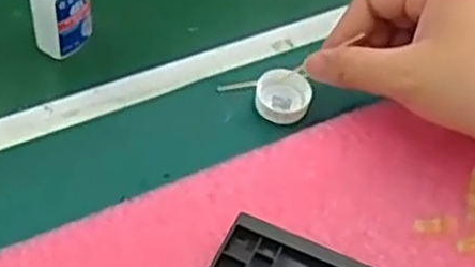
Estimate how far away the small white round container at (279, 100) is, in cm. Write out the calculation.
Opposite edges: (253, 98), (312, 98)
Physical span ≈ 3.3 cm
Span in the image = 312 − 253 = 59 px
Focal length ≈ 780 px
Distance = focal length × physical span ÷ span in the image = 780 × 3.3 ÷ 59 = 43.6 cm
